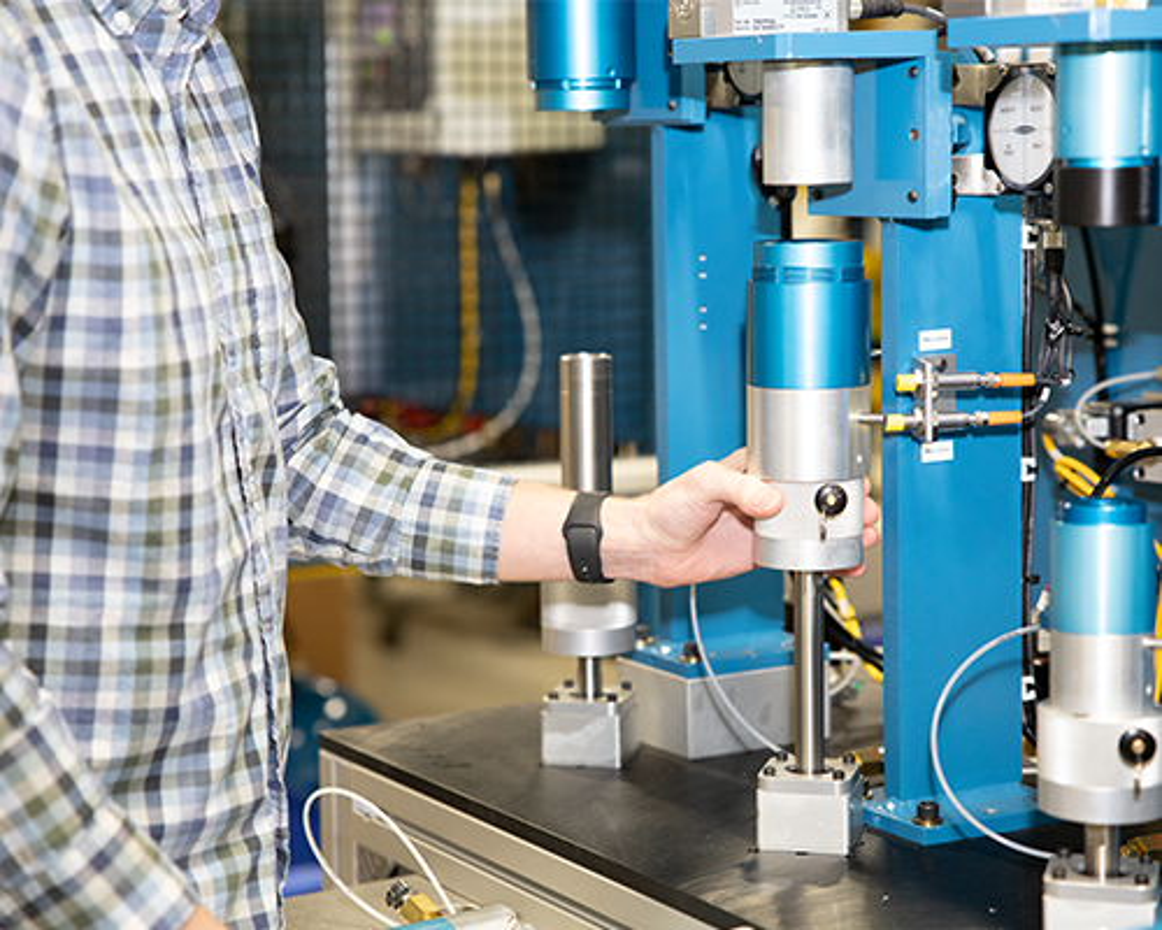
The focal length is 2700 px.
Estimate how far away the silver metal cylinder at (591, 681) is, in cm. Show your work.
Endpoints: (588, 656), (590, 700)
True size ≈ 2.8 cm
Apparent size = √((590 - 588)² + (700 - 656)²) = 44 px
Depth = focal length × true size / apparent size = 2700 × 2.8 / 44 = 171.8 cm
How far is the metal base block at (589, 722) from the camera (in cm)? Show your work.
Endpoints: (541, 727), (636, 727)
True size ≈ 6.1 cm
Apparent size = 636 - 541 = 95 px
Depth = focal length × true size / apparent size = 2700 × 6.1 / 95 = 173.4 cm
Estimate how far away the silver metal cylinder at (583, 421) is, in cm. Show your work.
Endpoints: (586, 351), (585, 492)
True size ≈ 9.0 cm
Apparent size = √((586 - 585)² + (492 - 351)²) = 141 px
Depth = focal length × true size / apparent size = 2700 × 9.0 / 141 = 172.3 cm
